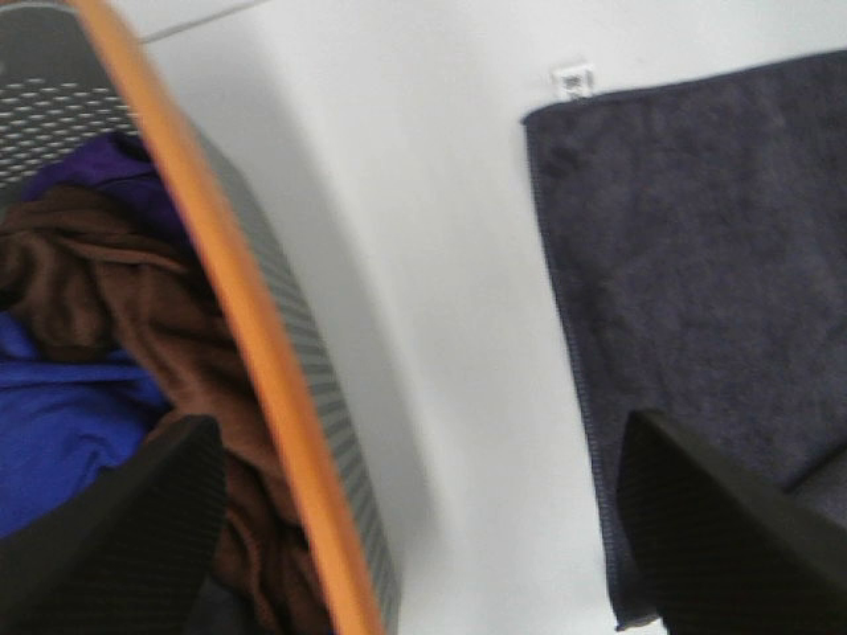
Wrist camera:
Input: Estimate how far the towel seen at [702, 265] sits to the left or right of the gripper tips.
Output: Right by 18.2cm.
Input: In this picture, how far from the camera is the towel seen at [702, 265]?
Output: 41.6cm.
